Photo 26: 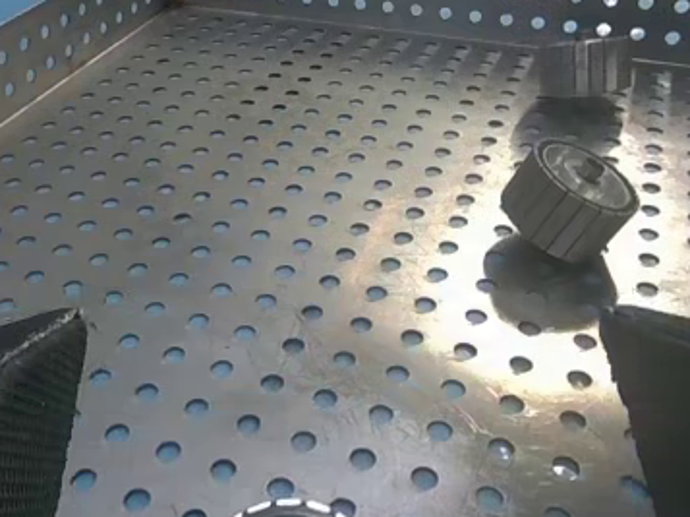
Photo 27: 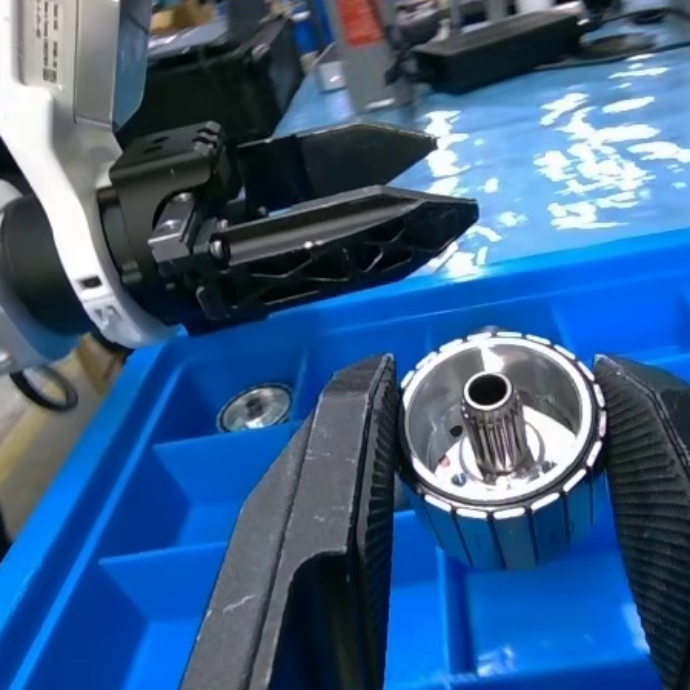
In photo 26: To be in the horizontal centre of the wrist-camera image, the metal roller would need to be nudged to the left.
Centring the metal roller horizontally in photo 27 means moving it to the left.
